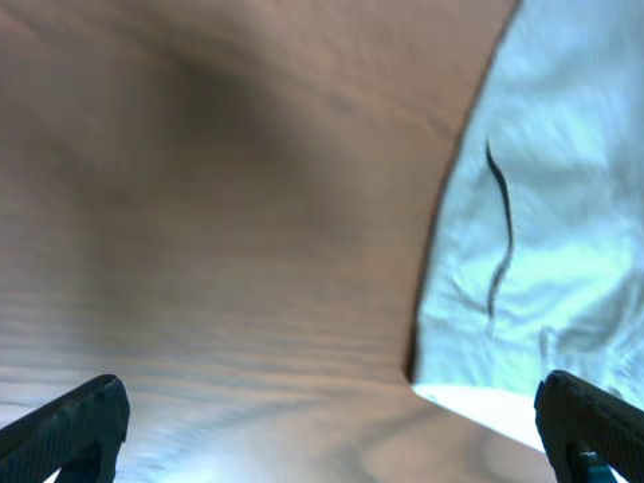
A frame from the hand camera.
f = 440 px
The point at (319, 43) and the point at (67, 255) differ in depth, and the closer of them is the point at (67, 255).
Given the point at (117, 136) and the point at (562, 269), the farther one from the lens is the point at (562, 269).
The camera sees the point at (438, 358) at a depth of 29cm.
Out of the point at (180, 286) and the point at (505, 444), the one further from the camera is the point at (505, 444).
